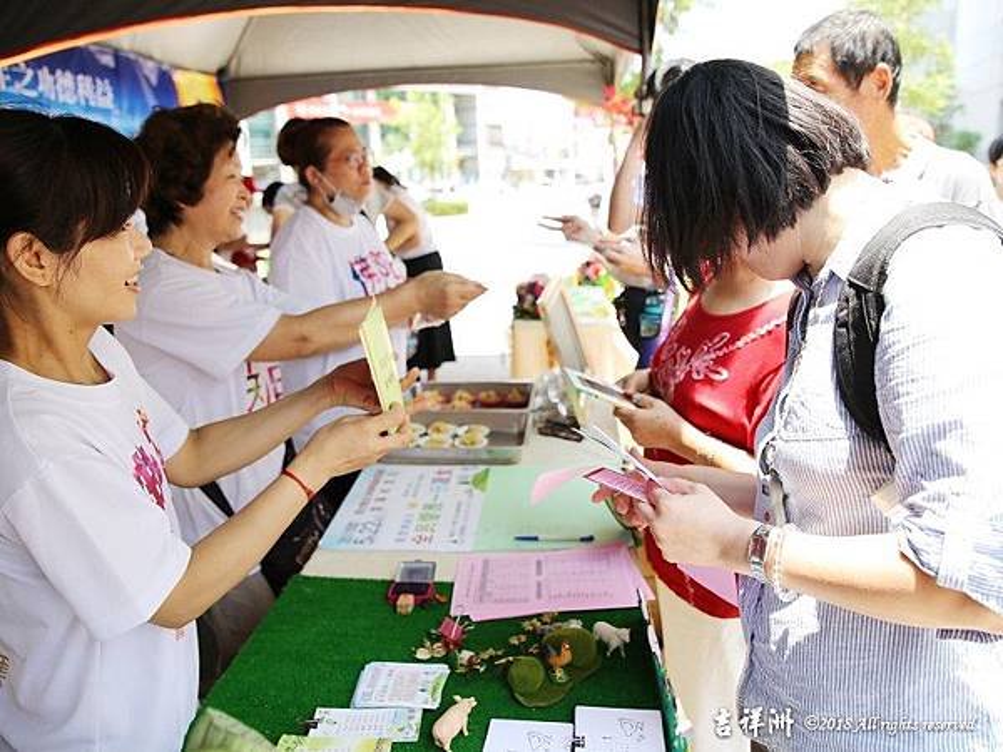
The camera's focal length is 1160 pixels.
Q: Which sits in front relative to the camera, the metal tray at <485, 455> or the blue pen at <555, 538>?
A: blue pen
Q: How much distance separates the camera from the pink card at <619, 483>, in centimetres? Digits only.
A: 139.0
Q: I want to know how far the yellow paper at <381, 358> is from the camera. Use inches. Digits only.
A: 62.3
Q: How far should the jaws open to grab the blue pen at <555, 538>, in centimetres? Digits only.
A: 1.1
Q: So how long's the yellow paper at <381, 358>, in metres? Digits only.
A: 0.148
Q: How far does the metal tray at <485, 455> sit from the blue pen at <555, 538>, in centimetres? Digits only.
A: 44.1
